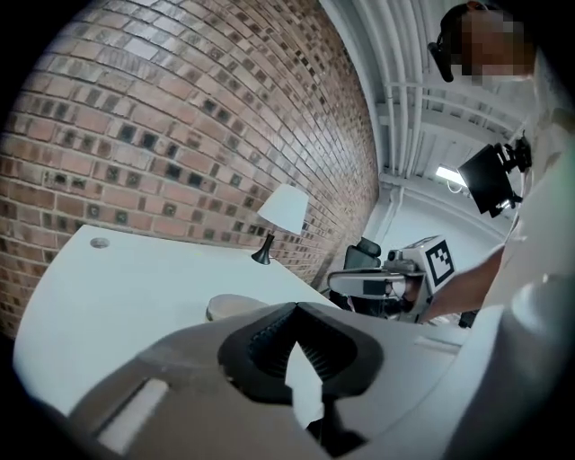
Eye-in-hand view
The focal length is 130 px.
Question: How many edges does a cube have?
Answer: A cube has 12 edges.

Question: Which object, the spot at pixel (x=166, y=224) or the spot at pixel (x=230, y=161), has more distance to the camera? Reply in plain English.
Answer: Comparing the spot at pixel (x=166, y=224) with the spot at pixel (x=230, y=161), the object at greater depth is the spot at pixel (x=230, y=161).

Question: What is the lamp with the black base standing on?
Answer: The lamp is standing on the white table.

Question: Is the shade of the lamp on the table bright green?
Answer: No, the lamp's shade is white.

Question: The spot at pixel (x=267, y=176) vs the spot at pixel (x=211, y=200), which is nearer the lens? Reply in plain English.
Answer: The spot at pixel (x=267, y=176) and the spot at pixel (x=211, y=200) differ in depth, and the closer of them is the spot at pixel (x=211, y=200).

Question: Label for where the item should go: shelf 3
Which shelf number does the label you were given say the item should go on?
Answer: The label says the item should go on shelf 3.

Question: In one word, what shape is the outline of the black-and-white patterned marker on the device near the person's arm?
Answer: Square

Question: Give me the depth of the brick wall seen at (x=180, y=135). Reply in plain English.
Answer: The distance from the camera to the brick wall seen at (x=180, y=135) is 29.2 cm.

